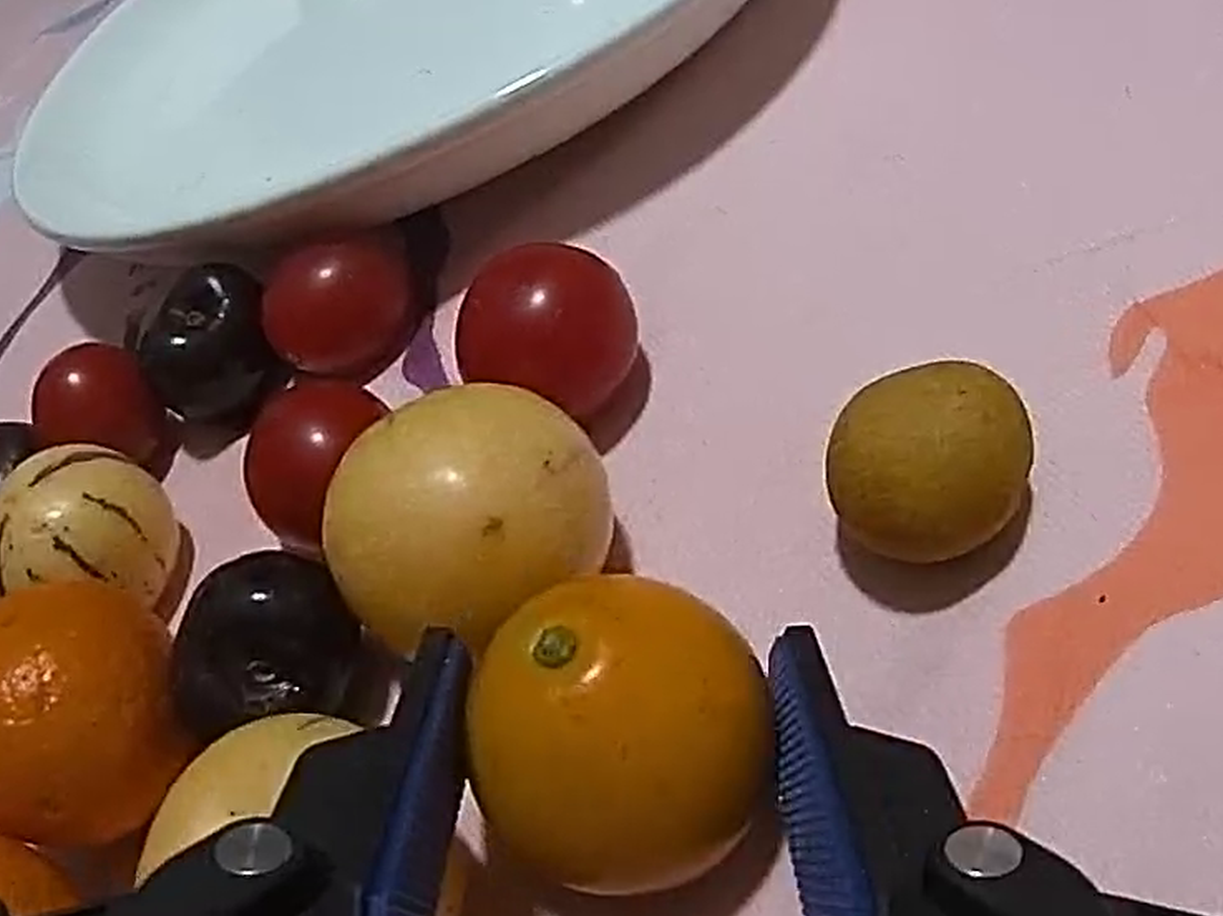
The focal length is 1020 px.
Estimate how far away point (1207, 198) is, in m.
0.16
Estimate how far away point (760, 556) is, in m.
0.15
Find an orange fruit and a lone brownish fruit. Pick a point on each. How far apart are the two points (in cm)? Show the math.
Orange fruit: at (618, 732), depth ≈ 10.1 cm
Lone brownish fruit: at (928, 462), depth ≈ 12.4 cm
Offset in the image plane ≈ 4.7 cm
Depth offset = 12.4 − 10.1 = 2.3 cm
Total distance = √(offset in the image plane² + depth offset²) = √(4.7² + 2.3²) = 5.2 cm
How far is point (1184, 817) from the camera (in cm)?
10.1
